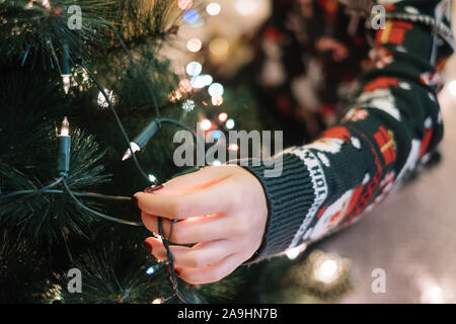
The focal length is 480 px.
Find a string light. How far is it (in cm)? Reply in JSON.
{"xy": [64, 148], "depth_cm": 40.7}
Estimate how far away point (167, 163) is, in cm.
53.9
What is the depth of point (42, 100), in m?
0.431
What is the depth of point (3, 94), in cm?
41.7
